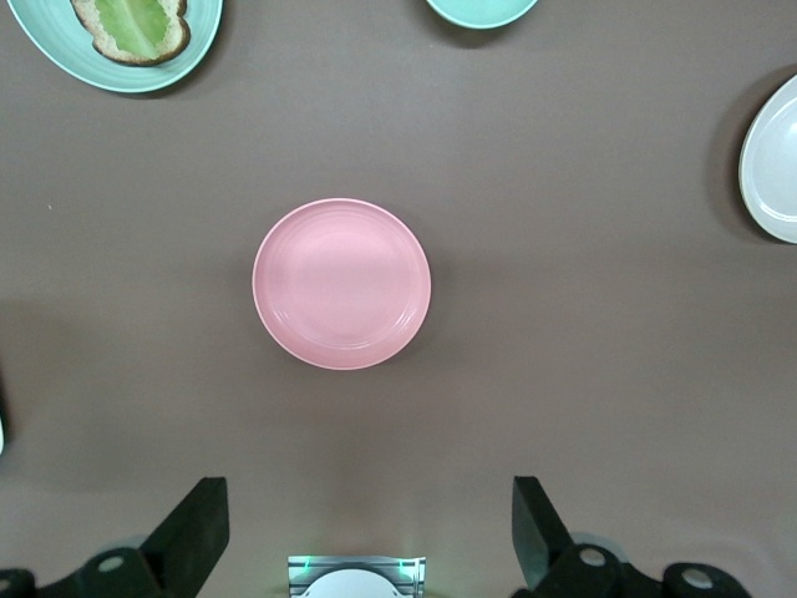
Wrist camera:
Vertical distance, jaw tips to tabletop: 41.2 cm.
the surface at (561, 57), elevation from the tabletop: 0.0 cm.
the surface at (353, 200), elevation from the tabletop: 2.1 cm.
